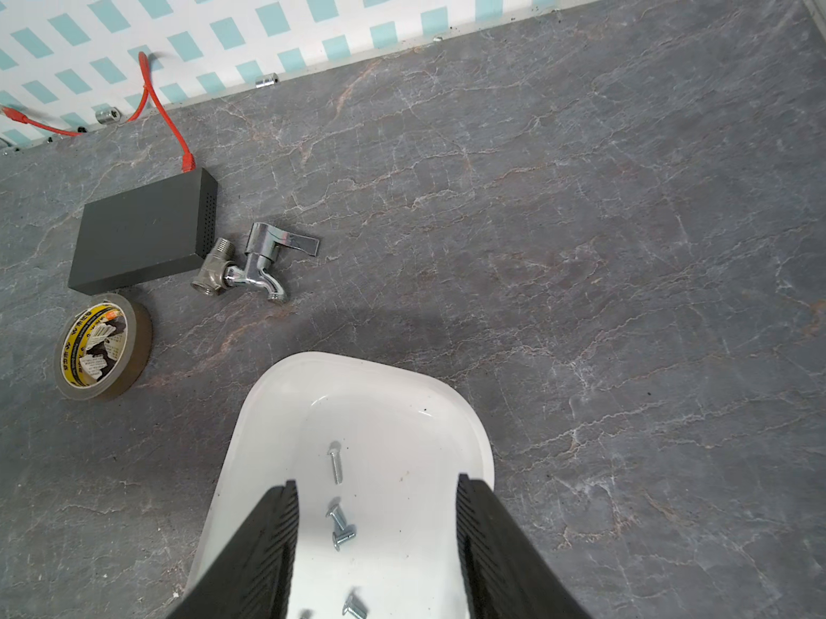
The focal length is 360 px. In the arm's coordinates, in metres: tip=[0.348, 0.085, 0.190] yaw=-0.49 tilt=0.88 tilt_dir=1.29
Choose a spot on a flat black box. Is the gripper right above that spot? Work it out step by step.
Flat black box: at (144, 237)
Where the gripper would land: (439, 485)
Error right in the image ≈ -0.293 m
Error up in the image ≈ 0.219 m
Image right, in the arm's axes = (cos(yaw), sin(yaw)) = (cos(-0.49), sin(-0.49)) = (0.882, -0.471)
Image up, in the arm's axes = (-sin(yaw), cos(yaw)) = (0.471, 0.882)
Move = error right * image right + error up * image up = -0.293 * (0.882, -0.471) + 0.219 * (0.471, 0.882) = (-0.155, 0.331) m
Target = tip + move = (0.348, 0.085) + (-0.155, 0.331) = (0.193, 0.416) m
Distance to move = sqrt((-0.155)^2 + 0.331^2) = 0.365 m
Lined up (within 0.02 m)? 0.365 >= 0.02, so no
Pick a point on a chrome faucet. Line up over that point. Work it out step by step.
Chrome faucet: at (253, 266)
Where the gripper would land: (439, 485)
Error right in the image ≈ -0.158 m
Error up in the image ≈ 0.171 m
Image right, in the arm's axes = (cos(yaw), sin(yaw)) = (cos(-0.49), sin(-0.49)) = (0.882, -0.471)
Image up, in the arm's axes = (-sin(yaw), cos(yaw)) = (0.471, 0.882)
Move = error right * image right + error up * image up = -0.158 * (0.882, -0.471) + 0.171 * (0.471, 0.882) = (-0.059, 0.225) m
Target = tip + move = (0.348, 0.085) + (-0.059, 0.225) = (0.289, 0.310) m
Distance to move = sqrt((-0.059)^2 + 0.225^2) = 0.233 m
Lined up already (within 0.02 m)? 0.233 >= 0.02, so no
